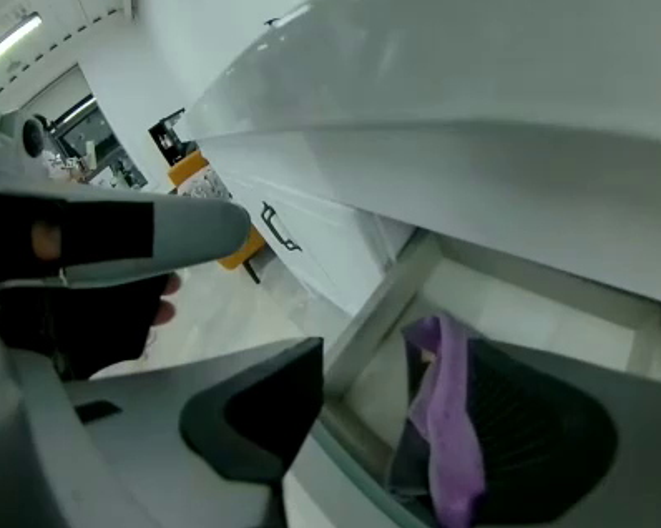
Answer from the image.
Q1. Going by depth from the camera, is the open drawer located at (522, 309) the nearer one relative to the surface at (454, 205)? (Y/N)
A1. N

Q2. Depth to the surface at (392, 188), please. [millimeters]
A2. 156 millimeters

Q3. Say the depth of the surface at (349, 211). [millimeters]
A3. 229 millimeters

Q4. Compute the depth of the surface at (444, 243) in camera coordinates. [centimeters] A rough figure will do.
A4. 26 centimeters

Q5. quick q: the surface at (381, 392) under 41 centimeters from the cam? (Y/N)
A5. Y

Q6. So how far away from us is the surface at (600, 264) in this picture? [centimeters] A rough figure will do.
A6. 8 centimeters

